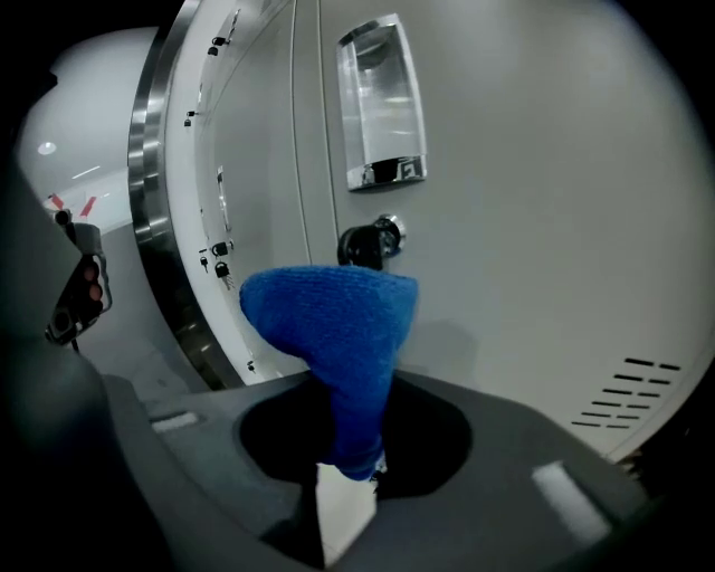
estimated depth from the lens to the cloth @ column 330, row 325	6.3 centimeters.
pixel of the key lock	column 369, row 240
